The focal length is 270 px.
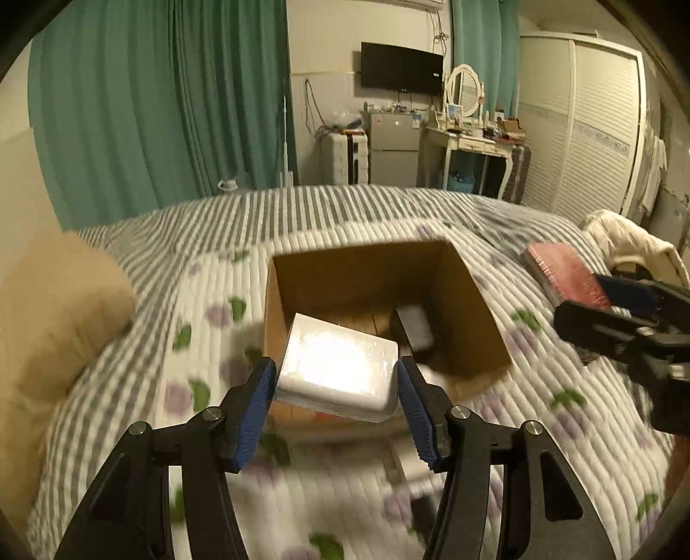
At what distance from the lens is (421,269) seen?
0.340 m

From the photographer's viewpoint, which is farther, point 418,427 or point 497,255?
point 497,255

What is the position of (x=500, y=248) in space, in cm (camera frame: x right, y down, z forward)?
(29.6, -8.3, 40.4)

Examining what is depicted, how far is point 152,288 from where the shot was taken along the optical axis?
0.326m

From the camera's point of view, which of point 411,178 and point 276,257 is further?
point 411,178

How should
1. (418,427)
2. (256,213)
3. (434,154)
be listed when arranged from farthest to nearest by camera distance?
(434,154)
(256,213)
(418,427)

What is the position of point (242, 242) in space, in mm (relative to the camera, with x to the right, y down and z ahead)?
(-176, -101, 483)

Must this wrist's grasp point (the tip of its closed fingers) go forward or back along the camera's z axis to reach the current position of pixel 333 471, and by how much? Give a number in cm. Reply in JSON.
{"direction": "forward", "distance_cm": 10.1}

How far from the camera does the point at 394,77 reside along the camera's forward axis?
5.178 ft

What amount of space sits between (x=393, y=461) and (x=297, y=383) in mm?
217

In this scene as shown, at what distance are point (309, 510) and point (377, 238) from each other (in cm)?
43.3

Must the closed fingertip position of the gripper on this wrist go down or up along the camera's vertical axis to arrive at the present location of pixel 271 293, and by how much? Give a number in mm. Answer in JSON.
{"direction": "up", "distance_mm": 36}

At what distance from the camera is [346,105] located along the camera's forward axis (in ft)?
5.782

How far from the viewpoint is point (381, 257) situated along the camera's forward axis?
0.319 meters

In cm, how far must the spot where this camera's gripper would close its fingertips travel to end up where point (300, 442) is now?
17.9

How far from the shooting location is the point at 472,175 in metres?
2.063

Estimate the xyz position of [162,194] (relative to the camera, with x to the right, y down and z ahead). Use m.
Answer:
(-1.113, -0.656, 1.371)

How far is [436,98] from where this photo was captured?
1.732 metres

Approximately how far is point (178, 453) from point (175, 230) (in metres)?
0.566

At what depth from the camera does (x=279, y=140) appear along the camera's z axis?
1.929 meters

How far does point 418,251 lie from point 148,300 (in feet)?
1.206

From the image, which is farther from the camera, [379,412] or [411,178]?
[411,178]

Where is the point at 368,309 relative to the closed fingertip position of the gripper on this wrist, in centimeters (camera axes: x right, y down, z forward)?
(4.8, -1.4, 24.0)

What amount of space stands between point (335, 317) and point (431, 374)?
0.149 meters

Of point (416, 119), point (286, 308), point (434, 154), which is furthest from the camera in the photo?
point (434, 154)

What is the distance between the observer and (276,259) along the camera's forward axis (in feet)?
0.970

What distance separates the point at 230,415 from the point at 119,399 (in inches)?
8.76
